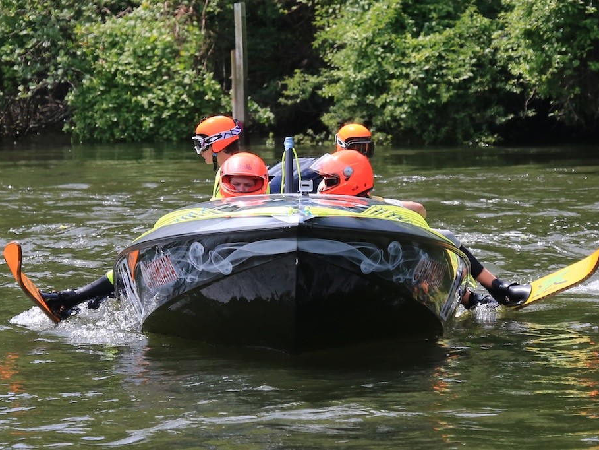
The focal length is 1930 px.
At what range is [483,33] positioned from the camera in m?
39.0

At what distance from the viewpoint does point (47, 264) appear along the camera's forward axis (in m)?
17.5

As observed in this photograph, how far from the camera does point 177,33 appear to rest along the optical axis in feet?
151

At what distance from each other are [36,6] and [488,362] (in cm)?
3764

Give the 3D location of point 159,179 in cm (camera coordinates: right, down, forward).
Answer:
(-220, -71, 3029)

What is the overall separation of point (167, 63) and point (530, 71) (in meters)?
12.3

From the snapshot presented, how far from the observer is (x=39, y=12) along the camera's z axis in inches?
1849

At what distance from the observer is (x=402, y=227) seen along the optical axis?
10.5 m

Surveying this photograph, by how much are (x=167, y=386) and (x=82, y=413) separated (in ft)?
3.24

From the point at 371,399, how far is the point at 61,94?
4079 cm

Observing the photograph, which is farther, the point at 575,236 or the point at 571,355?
the point at 575,236

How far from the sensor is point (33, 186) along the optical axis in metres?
29.1

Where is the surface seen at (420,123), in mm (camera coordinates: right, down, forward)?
(2537, -2130, 40460)

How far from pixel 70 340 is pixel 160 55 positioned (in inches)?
1278

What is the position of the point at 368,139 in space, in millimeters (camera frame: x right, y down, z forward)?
(636, -792, 17944)

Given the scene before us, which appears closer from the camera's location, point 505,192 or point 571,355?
point 571,355

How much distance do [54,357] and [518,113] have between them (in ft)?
100

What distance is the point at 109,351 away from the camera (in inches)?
457

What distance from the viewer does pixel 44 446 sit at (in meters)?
7.93

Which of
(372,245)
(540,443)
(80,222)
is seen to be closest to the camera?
(540,443)

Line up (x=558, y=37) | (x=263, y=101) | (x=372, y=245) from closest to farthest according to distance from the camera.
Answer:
1. (x=372, y=245)
2. (x=558, y=37)
3. (x=263, y=101)

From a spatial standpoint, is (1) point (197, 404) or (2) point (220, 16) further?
(2) point (220, 16)

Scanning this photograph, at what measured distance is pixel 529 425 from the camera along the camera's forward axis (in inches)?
324
